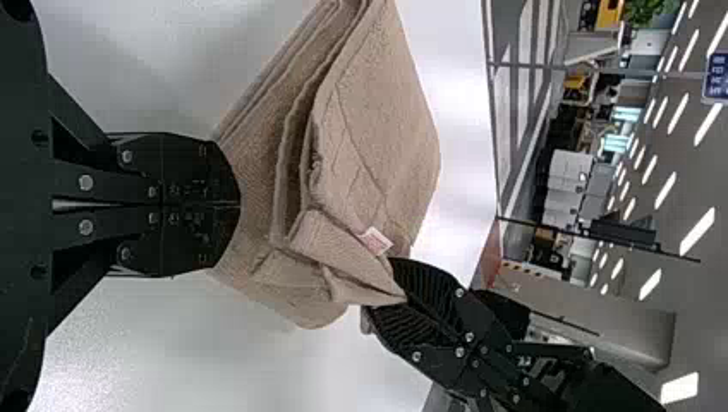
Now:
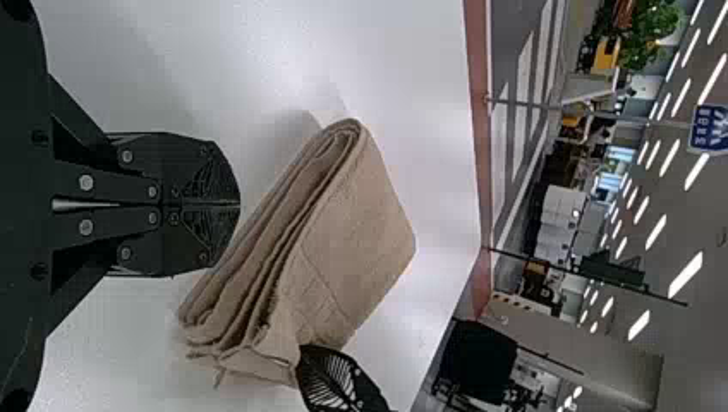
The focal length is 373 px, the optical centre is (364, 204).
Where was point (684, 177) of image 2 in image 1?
[693, 133]
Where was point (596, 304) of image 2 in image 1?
[606, 266]
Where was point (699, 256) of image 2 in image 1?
[711, 212]
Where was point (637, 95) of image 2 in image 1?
[643, 51]
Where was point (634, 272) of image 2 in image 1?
[645, 231]
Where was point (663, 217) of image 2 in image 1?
[673, 174]
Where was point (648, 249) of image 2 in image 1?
[658, 208]
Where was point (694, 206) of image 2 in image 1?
[706, 161]
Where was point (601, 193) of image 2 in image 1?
[607, 155]
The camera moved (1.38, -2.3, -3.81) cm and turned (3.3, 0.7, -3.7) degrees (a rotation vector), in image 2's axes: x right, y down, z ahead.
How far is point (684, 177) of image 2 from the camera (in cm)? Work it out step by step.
In image 1: (693, 133)
Lens distortion: small
Without the rotation = (693, 133) rotated by (-3.3, -0.7, 3.7) degrees = (686, 176)
Parallax in x = 686 - 684 = 2 px, too small to triangulate
Depth by eye ~ 631.4 cm
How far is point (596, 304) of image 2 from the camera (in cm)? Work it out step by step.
In image 1: (606, 266)
Lens distortion: small
Without the rotation = (606, 266) rotated by (-3.3, -0.7, 3.7) degrees = (597, 303)
Parallax in x = 597 - 596 = 1 px, too small to triangulate
Depth by eye ~ 832.8 cm
